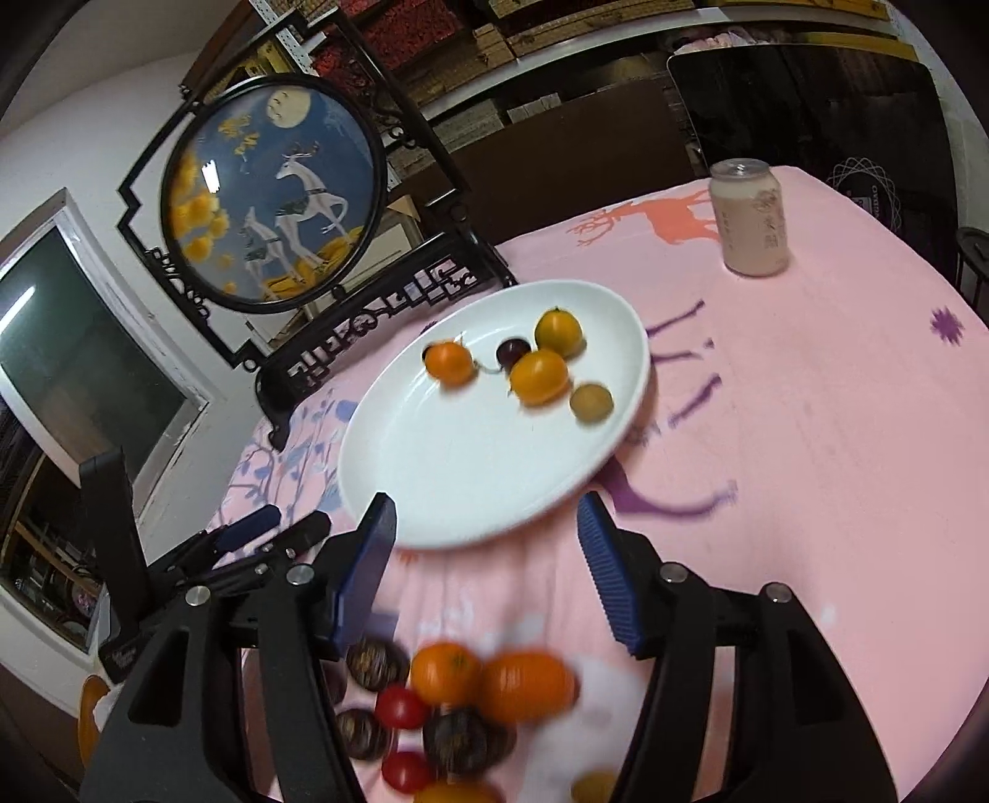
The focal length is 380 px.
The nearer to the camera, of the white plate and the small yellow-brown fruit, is the small yellow-brown fruit.
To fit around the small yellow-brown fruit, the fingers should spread 1 inch.
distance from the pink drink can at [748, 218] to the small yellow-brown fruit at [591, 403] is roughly 8 inches
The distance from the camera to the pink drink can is 8 inches.
